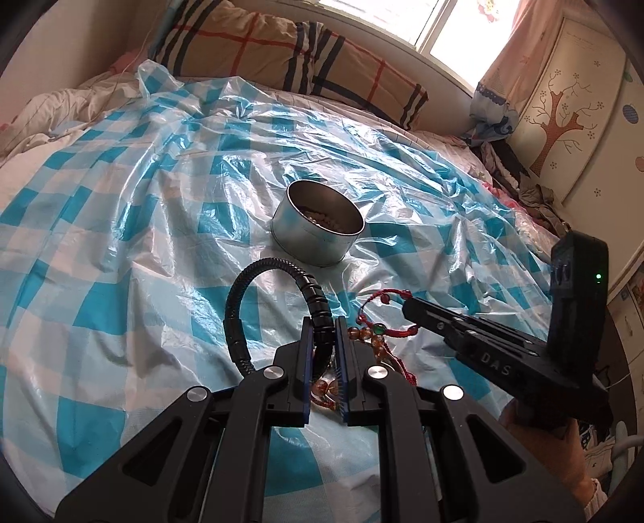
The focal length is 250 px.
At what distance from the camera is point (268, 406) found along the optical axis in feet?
0.215

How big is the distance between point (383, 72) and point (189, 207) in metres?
1.061

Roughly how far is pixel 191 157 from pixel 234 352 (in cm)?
30.3

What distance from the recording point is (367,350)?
0.308 ft

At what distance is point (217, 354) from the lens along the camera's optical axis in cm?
14.4

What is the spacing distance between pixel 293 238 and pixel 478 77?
67.28 inches

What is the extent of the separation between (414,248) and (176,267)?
28.9 cm

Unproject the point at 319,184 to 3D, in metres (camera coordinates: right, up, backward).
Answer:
(-0.001, 0.099, -0.308)

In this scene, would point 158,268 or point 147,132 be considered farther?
point 147,132

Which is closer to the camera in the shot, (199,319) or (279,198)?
(199,319)

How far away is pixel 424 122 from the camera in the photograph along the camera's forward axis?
1.081 m

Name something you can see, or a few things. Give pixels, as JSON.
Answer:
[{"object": "black braided bracelet", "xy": [237, 296]}, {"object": "cupboard", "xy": [571, 104]}, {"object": "round metal tin", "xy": [317, 223]}]

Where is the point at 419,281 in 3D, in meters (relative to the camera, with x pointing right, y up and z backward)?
(0.127, -0.024, -0.300)

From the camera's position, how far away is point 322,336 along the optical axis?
0.364ft

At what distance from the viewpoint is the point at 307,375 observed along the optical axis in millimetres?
79

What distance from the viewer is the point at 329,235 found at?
246 mm

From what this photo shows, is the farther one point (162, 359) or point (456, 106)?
point (456, 106)

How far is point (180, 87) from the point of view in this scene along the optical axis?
1.699 feet
